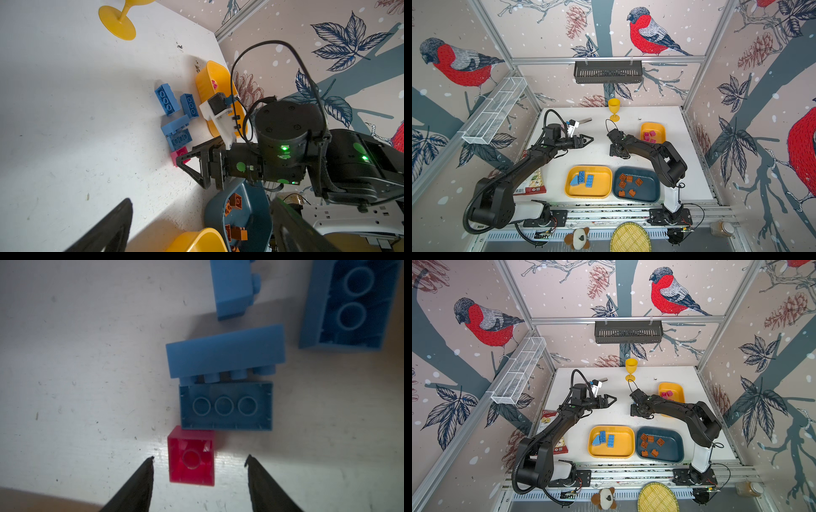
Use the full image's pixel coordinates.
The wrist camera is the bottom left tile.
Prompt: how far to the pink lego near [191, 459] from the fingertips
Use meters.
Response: 0.008 meters

